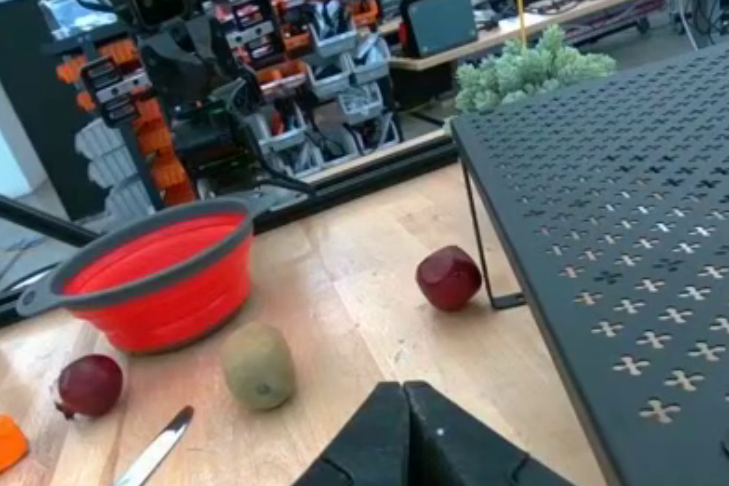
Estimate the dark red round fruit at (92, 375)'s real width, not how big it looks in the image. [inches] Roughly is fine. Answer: 2in
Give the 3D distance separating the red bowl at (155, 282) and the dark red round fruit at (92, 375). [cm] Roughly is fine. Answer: 8cm
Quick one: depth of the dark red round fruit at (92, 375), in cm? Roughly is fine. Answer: 45cm
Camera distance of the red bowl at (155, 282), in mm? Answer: 463mm
